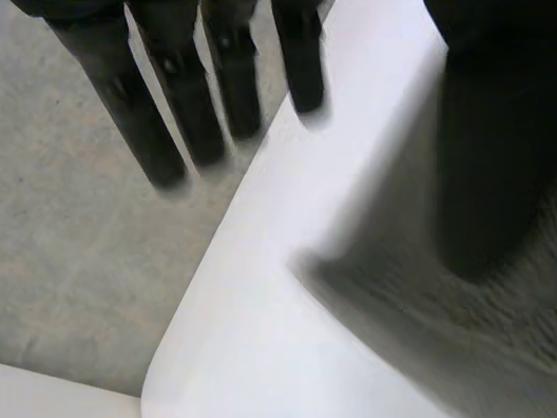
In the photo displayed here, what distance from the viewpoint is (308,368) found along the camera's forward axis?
9.53 inches

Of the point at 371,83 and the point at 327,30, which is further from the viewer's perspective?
the point at 327,30

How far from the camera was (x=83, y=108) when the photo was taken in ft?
1.569

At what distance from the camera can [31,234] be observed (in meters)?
0.478

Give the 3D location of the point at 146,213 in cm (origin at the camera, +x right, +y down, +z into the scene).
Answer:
(-16.1, 0.6, 51.7)

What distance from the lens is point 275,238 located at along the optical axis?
37.6 centimetres

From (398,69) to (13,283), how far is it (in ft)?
1.526

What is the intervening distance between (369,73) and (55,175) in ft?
1.175

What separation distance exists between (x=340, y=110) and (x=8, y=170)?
0.359 m

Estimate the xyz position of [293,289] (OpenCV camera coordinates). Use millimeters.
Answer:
(11, 60, 303)

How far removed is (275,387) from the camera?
10.32 inches

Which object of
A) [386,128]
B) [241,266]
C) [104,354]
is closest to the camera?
[386,128]

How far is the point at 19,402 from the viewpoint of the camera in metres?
0.427

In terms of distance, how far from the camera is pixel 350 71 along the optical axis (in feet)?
1.314

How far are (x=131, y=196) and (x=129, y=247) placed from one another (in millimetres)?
63

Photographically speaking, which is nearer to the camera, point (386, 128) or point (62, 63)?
point (386, 128)

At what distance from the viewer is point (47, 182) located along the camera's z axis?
476mm

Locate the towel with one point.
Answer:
(555, 331)
